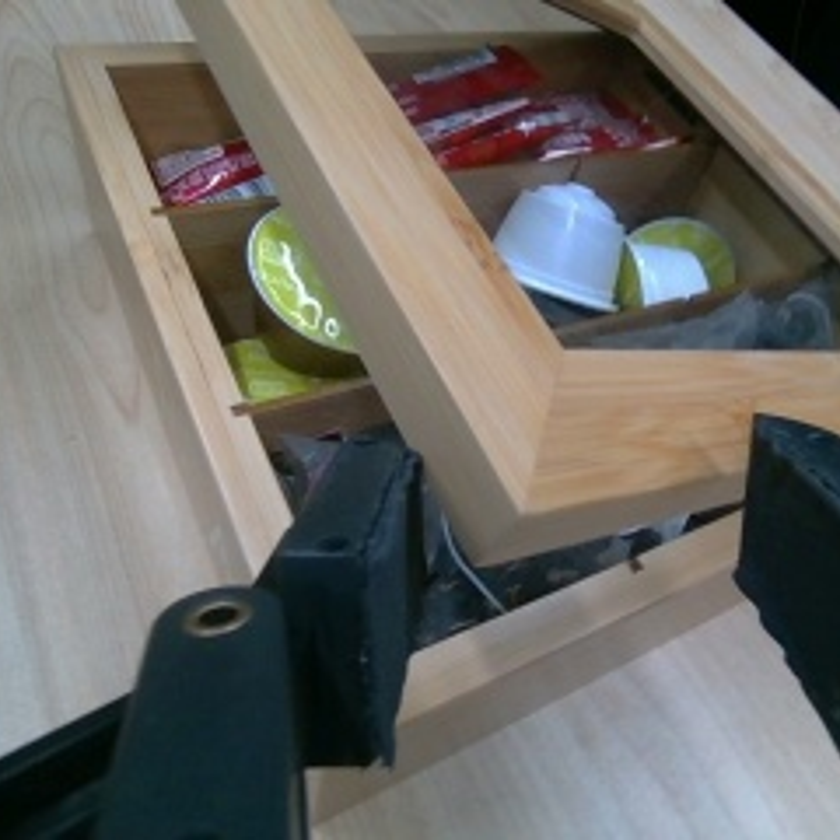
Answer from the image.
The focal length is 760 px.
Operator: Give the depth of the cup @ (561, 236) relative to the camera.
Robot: 0.246 m.
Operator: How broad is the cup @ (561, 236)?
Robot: 0.040 m.
